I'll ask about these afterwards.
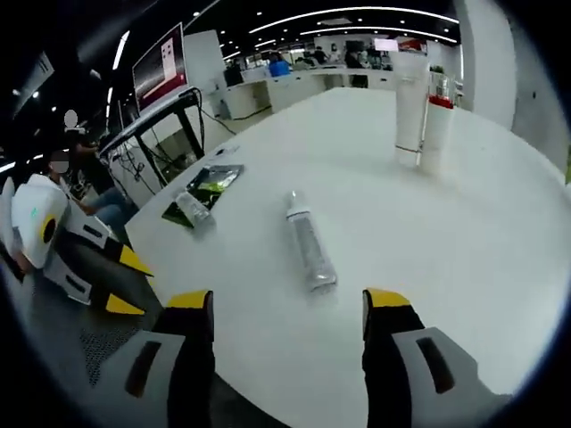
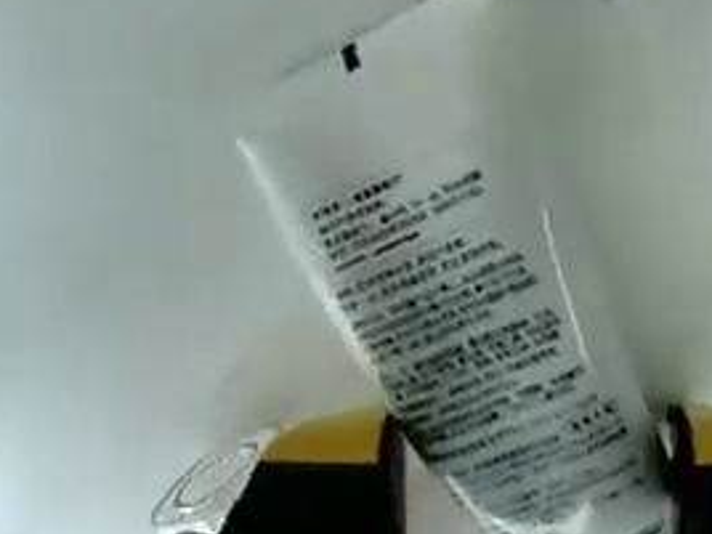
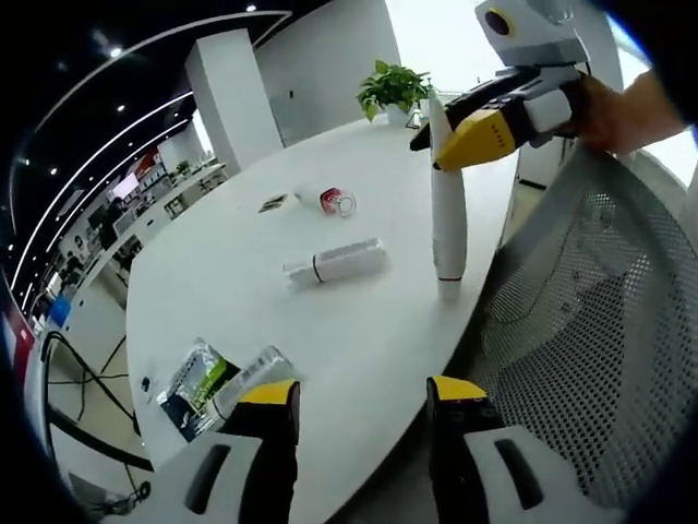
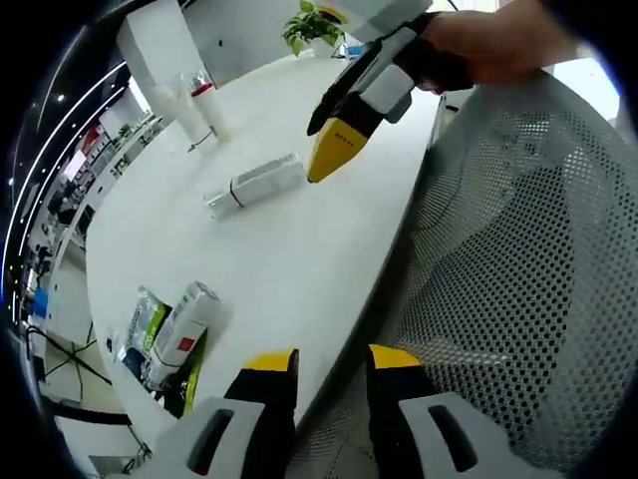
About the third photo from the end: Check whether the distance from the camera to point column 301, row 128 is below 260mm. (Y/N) Y
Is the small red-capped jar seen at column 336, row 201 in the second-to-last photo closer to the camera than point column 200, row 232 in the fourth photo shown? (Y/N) N
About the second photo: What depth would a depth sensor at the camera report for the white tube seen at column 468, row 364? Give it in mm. 100mm
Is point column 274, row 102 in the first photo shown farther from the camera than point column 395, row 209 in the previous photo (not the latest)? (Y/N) Y
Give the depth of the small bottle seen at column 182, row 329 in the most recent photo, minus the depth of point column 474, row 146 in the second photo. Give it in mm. 44mm
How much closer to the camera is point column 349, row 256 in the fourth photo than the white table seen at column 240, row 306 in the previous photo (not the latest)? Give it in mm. 105mm
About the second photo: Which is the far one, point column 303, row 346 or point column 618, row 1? Point column 303, row 346
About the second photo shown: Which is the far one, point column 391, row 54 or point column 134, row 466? Point column 134, row 466
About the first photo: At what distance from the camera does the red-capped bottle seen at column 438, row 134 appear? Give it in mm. 183mm
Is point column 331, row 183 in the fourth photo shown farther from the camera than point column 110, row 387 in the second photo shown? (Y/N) Y
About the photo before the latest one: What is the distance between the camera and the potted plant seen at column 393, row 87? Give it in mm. 808mm
